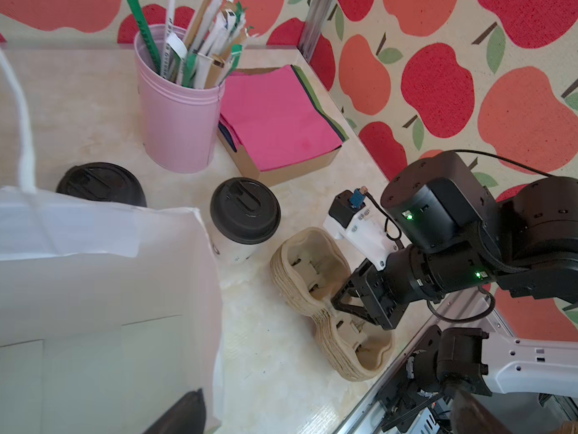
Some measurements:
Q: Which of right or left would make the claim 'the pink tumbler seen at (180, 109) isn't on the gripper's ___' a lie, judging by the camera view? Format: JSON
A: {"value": "left"}
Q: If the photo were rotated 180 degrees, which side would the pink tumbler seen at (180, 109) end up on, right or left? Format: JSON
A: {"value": "right"}
